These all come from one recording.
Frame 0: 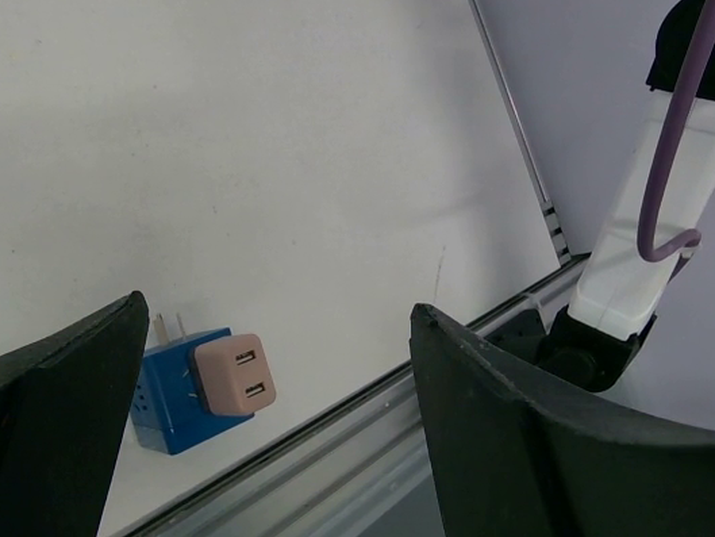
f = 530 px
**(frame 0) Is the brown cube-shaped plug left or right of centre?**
Left.

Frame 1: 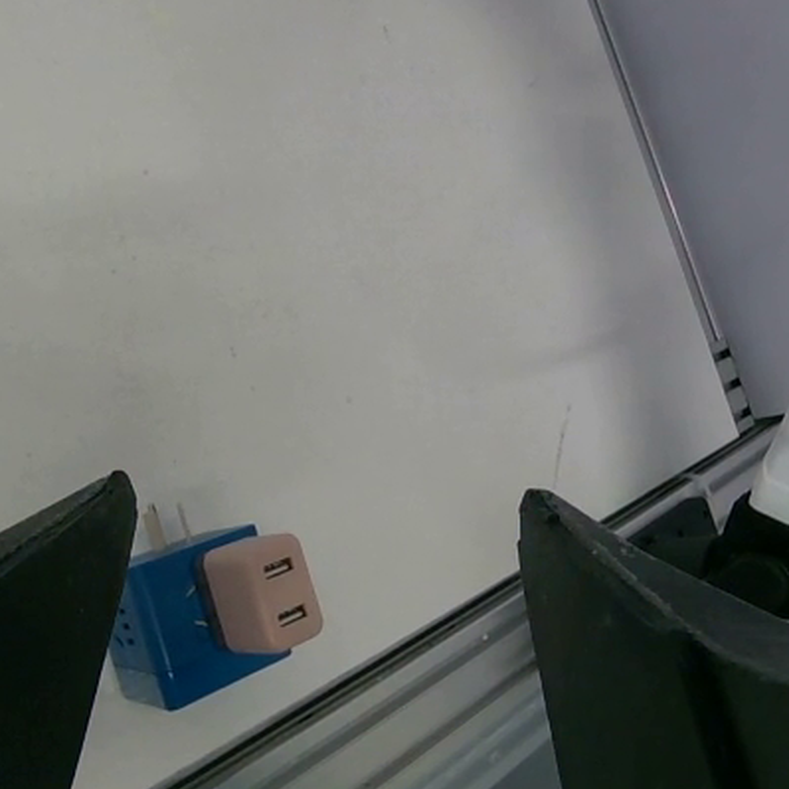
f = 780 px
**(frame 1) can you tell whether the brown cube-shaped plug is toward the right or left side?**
Left.

